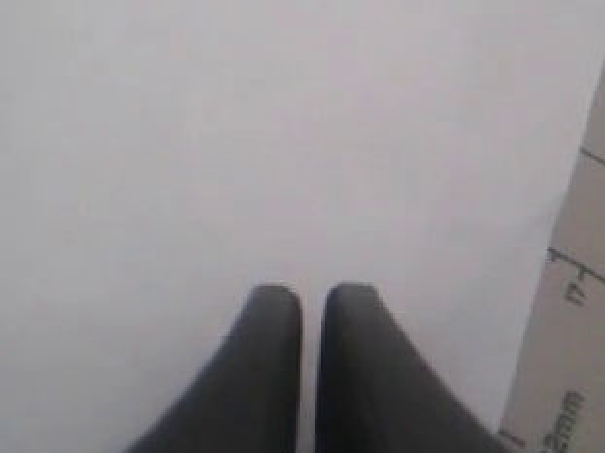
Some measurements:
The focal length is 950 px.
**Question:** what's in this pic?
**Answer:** A close-up of a plain pale surface with two dark gripper fingers at the bottom and a light strip with printed markings along the right edge.

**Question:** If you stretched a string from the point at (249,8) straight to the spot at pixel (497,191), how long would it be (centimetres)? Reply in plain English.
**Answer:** It comes to 5.3 cm.

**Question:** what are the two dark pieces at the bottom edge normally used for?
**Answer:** They look like gripper fingers, which are used to grasp and hold objects.

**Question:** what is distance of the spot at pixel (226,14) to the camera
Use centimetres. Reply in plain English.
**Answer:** Depth: 16.3 cm.

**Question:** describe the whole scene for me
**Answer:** Most of the frame is a blank, pale surface with a slight lavender tint, and the image is fairly blurry. Two dark gripper fingers point up from the bottom with a narrow gap between them. On the right, a tilted light strip carries dark printed marks and characters.

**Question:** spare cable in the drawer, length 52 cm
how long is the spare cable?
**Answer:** The spare cable is 52 cm long.

